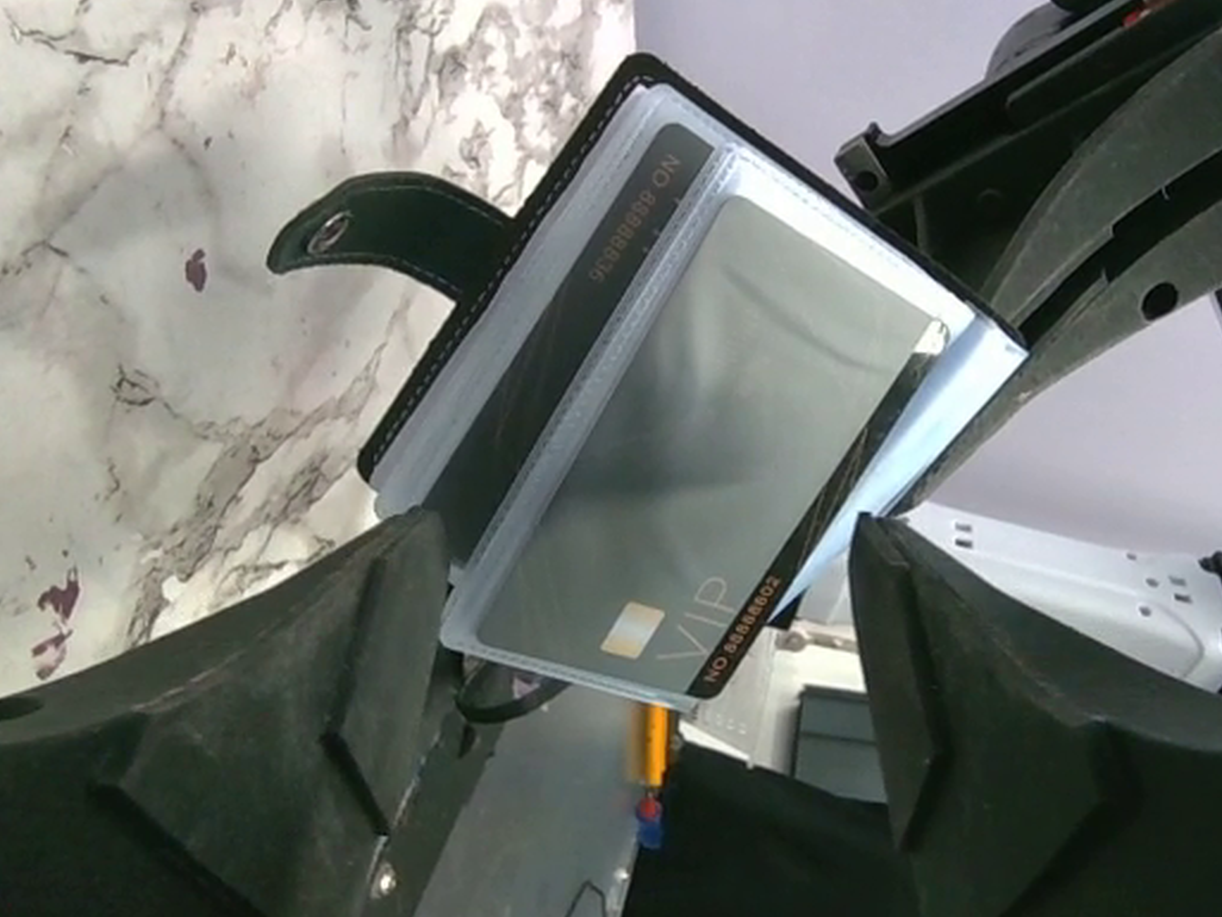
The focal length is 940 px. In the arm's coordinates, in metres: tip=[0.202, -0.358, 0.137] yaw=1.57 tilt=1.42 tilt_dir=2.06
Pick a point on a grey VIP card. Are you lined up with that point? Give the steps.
Grey VIP card: at (680, 479)
Spot straight below the gripper: (511, 525)
Offset right in the picture ≈ 0.014 m
Offset up in the picture ≈ 0.004 m
Picture right, in the arm's axes = (cos(yaw), sin(yaw)) = (cos(1.57), sin(1.57)) = (0.001, 1.000)
Picture up, in the arm's axes = (-sin(yaw), cos(yaw)) = (-1.000, 0.001)
Move = offset right × picture right + offset up × picture up = 0.014 × (0.001, 1.000) + 0.004 × (-1.000, 0.001) = (-0.004, 0.014) m
New position = tip + move = (0.202, -0.358) + (-0.004, 0.014) = (0.198, -0.344) m
Distance to move = √((-0.004)² + 0.014²) = 0.015 m
Lined up (within 0.02 m)? 0.015 < 0.02, so yes
